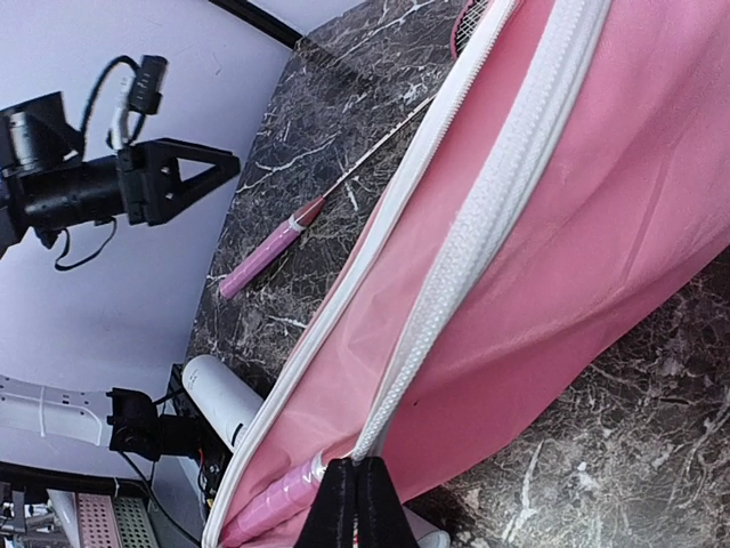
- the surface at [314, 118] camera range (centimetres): 53.4
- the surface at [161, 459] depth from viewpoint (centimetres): 64.5
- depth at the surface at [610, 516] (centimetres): 15.9
